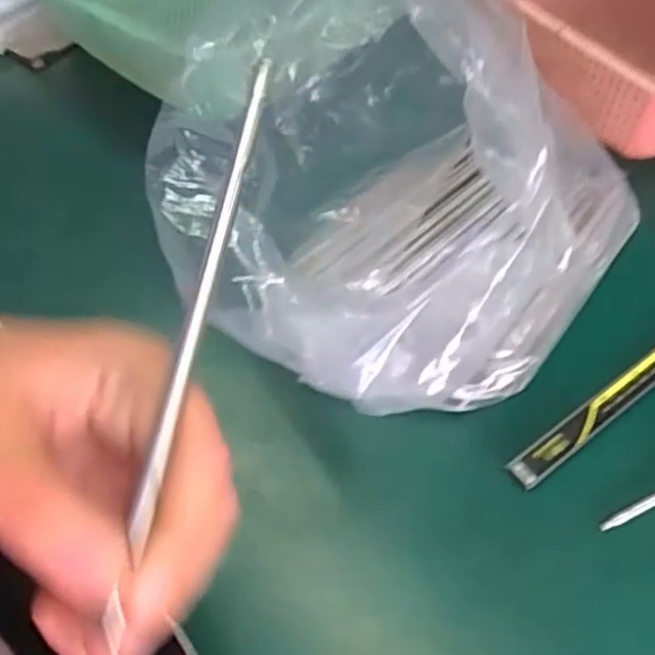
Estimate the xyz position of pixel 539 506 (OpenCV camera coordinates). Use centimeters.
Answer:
(10.6, 8.9, 32.4)

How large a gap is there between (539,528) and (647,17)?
46.2 cm

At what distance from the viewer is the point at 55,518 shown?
0.540ft

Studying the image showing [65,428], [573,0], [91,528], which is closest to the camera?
[91,528]

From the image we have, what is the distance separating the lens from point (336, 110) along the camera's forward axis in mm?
375

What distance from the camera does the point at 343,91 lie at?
372mm

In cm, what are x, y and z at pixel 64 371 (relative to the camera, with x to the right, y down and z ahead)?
(-7.0, 1.2, 18.8)

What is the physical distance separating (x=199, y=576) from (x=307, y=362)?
11.6 centimetres

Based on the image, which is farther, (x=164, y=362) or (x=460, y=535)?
(x=460, y=535)

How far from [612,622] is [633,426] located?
0.326ft

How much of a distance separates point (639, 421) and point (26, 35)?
449mm

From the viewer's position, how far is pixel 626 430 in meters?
0.34

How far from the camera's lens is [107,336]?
0.643ft

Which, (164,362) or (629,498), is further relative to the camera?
(629,498)

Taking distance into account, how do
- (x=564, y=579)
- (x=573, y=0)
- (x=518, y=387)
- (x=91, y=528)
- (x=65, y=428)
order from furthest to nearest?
(x=573, y=0)
(x=518, y=387)
(x=564, y=579)
(x=65, y=428)
(x=91, y=528)

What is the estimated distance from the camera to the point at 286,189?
0.36m

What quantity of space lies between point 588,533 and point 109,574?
240mm

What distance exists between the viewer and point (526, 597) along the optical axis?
1.045 ft

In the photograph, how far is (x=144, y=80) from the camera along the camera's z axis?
0.43 m

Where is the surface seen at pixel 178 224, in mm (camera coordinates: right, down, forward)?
(-63, -44, 297)

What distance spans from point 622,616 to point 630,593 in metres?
0.01

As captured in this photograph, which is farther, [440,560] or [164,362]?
[440,560]

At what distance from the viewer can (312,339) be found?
0.28 m
